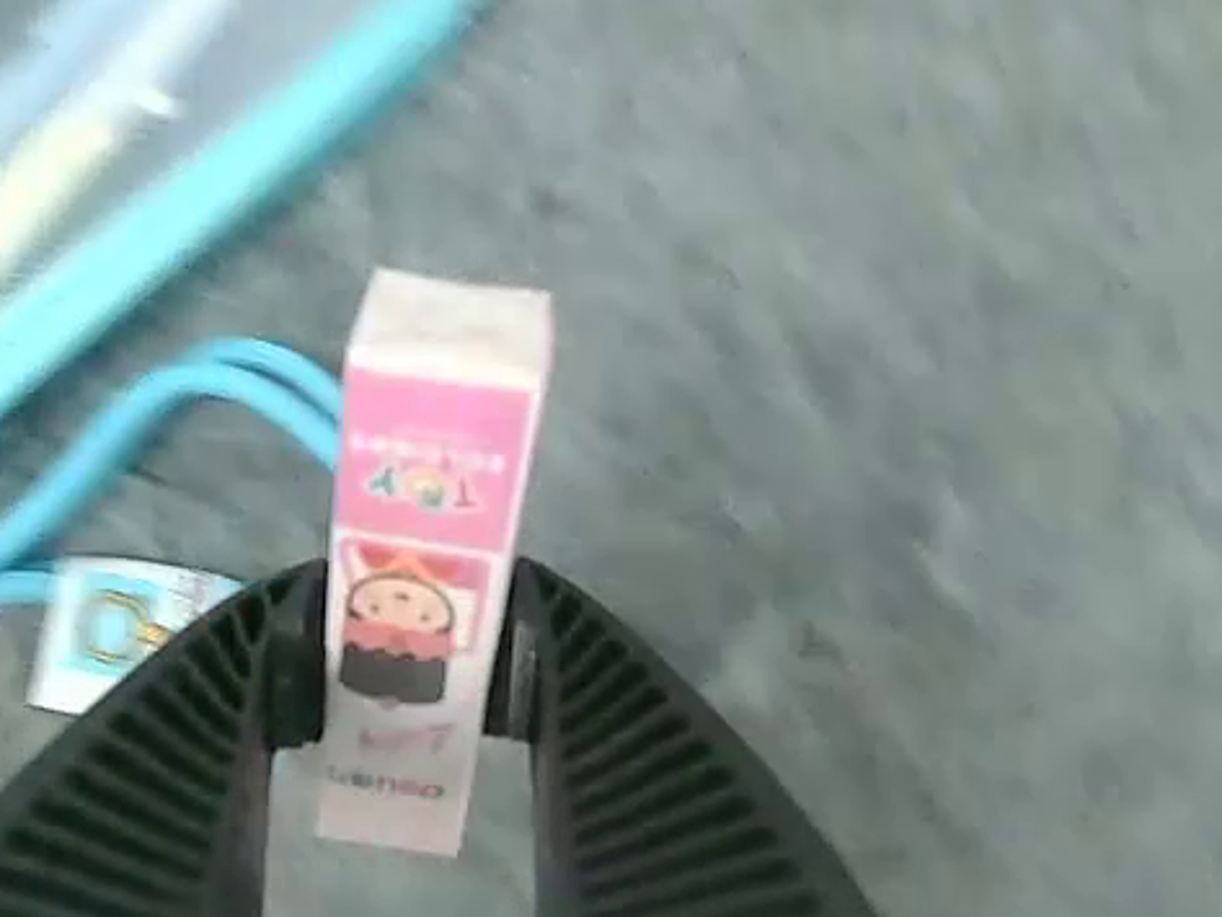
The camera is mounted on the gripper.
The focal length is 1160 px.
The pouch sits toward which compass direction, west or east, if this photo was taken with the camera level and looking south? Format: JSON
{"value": "east"}
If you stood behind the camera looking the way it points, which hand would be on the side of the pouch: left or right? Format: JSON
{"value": "left"}
